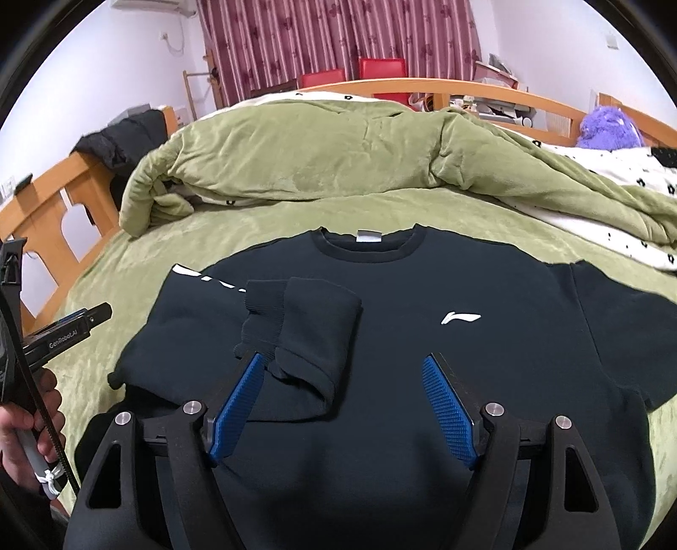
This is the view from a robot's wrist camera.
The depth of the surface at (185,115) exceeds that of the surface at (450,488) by 1225 mm.
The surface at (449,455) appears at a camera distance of 164 mm.
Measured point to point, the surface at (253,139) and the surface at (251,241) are 305 mm apart.
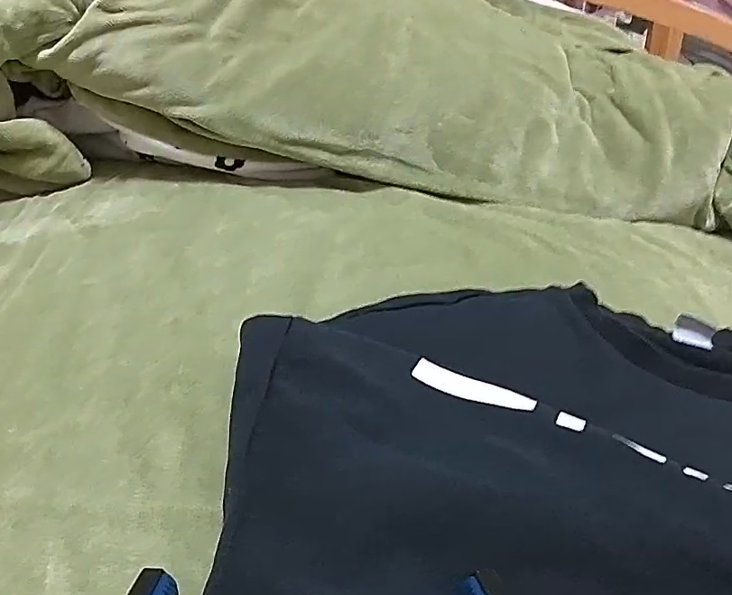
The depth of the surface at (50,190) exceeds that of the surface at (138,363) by 229 mm.
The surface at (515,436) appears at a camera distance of 224 mm.
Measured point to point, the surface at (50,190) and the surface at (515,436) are 517 mm apart.
